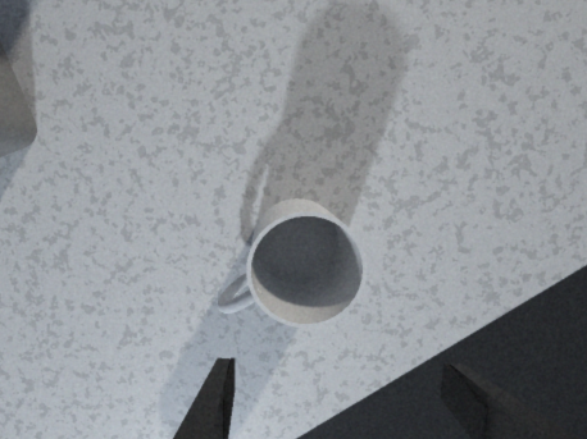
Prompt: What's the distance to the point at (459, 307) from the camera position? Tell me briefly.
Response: Close to 0.389 m.

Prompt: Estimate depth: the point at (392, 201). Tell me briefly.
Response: Roughly 0.372 m from the viewpoint.

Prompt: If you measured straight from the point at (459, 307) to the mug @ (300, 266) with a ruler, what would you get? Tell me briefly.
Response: Best guess: 0.154 m.

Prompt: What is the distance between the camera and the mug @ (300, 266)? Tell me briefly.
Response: Roughly 0.371 m.

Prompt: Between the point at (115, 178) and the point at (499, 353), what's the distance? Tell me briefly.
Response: Around 1.083 m.

